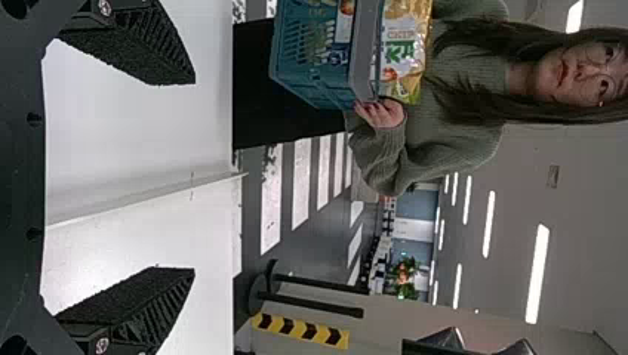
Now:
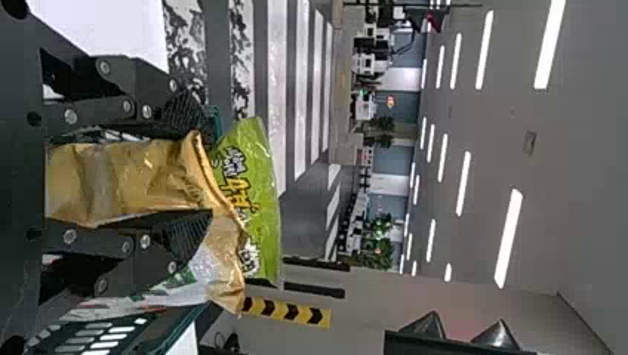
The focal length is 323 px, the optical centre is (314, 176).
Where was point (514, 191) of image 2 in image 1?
[541, 226]
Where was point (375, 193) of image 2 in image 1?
[398, 237]
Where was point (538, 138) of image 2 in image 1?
[561, 172]
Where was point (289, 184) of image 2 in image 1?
[312, 212]
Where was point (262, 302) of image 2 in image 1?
[282, 320]
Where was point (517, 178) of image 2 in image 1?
[543, 211]
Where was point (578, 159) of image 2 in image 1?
[602, 188]
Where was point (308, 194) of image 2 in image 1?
[330, 227]
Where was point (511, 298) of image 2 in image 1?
[543, 331]
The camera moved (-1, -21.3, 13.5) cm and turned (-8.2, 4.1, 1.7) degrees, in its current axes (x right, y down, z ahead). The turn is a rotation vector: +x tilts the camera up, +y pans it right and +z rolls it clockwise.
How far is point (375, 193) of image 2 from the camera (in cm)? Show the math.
Match in image 1: (398, 237)
Lens distortion: small
Corrected for the turn = (398, 237) rotated by (8.2, -4.1, -1.7) degrees = (374, 187)
Disparity in y = 187 - 193 = -6 px, too small to triangulate
Depth by eye ≈ 1539.6 cm
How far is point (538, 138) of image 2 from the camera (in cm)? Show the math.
Match in image 1: (561, 172)
Lens distortion: small
Corrected for the turn = (561, 172) rotated by (8.2, -4.1, -1.7) degrees = (528, 120)
Disparity in y = 120 - 138 = -18 px
Pixels from centre = 120 - 176 = -56 px
Depth = (focal length * move down - pixels from centre * move ahead) / disparity = (323 * (-21.3) - (-56) * 13.5) / (-18) = (-6879.9 - (-756)) / (-18) = -6123.9 / (-18) = 340.2 cm
